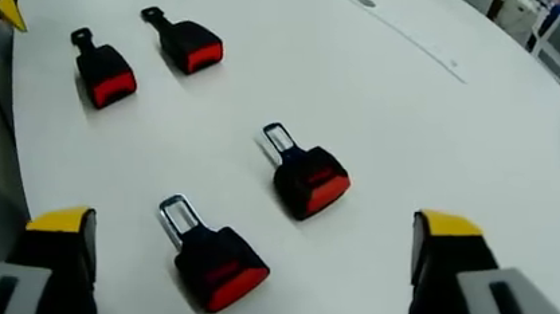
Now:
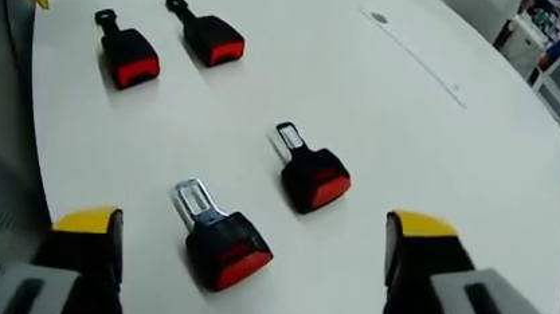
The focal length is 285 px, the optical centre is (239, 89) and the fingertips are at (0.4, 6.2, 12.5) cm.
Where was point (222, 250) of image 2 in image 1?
[214, 269]
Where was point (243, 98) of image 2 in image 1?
[226, 103]
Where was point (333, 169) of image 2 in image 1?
[329, 169]
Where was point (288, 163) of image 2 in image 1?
[279, 166]
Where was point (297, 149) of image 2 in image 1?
[287, 151]
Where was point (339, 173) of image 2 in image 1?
[335, 173]
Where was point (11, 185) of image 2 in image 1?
[3, 215]
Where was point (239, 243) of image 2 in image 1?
[232, 260]
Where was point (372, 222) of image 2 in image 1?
[377, 221]
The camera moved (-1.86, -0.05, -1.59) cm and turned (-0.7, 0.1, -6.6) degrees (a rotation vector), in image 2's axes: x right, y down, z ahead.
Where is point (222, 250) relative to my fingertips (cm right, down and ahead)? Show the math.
Match in image 1: (214, 269)
Lens distortion: too large to triangulate
Estimated depth ≈ 16.7 cm
Right of the camera ≈ -1.1 cm
Down from the camera ≈ 10.7 cm
Offset = (right, down, depth) − fingertips = (-1.1, 10.7, 16.7) − (0.4, 6.2, 12.5) = (-1.5, 4.5, 4.2) cm
Is that point where the fingertips would close? no
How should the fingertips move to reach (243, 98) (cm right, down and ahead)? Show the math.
Match in image 1: (226, 103)
Lens distortion: small
With the camera's turn undone = (226, 103) rotated by (0.7, -0.1, 6.6) degrees = (224, 98)
Disparity in x = 224 − 243 = -19 px
Pixels from centre = 224 − 239 = -15 px
Depth = (focal length × move right − pixels from centre × move ahead) ÷ disparity = (285 × (-1.86) − (-15) × (-1.59)) ÷ (-19) = (-530.1 − 23.85) ÷ (-19) = -553.95 ÷ (-19) = 29.2 cm
Right of the camera = (x − centre x) × depth ÷ focal length = (243 − 239) × 29.2 ÷ 285 = 0.4 cm
Down from the camera = (y − centre y) × depth ÷ focal length = (98 − 89) × 29.2 ÷ 285 = 0.9 cm
Offset = (right, down, depth) − fingertips = (0.4, 0.9, 29.2) − (0.4, 6.2, 12.5) = (0.0, -5.3, 16.7) cm
Is that point where the fingertips would close? no
